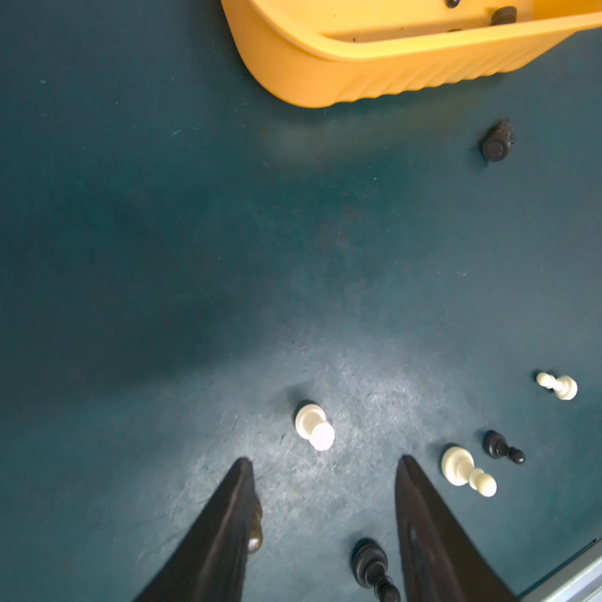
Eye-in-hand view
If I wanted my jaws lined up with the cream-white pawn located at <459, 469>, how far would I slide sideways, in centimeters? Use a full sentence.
The side-to-side move that centers the gripper on the cream-white pawn located at <459, 469> is 8.3 centimeters right.

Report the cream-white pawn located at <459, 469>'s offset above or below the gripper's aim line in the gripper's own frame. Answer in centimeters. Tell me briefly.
Go 9.4 centimeters down.

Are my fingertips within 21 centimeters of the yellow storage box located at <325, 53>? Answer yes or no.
Yes

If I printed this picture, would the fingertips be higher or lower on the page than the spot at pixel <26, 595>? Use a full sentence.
The fingertips are higher in the picture.

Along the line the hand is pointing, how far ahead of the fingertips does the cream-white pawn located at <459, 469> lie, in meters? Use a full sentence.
Ignoring sideways offset, the cream-white pawn located at <459, 469> is ahead of the fingertips along the approach axis by 0.075 meters.

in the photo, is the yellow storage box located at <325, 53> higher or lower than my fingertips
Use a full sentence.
The yellow storage box located at <325, 53> is higher in the photo.

